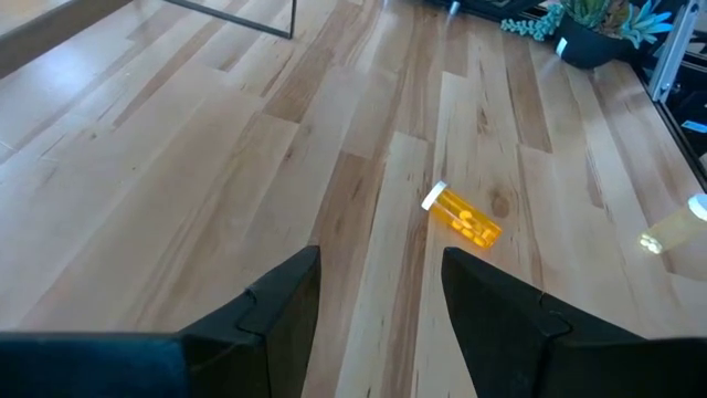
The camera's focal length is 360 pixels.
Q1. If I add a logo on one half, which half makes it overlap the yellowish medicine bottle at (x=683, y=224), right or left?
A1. Right

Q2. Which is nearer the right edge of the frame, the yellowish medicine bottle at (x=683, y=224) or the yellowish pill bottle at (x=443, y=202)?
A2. The yellowish medicine bottle

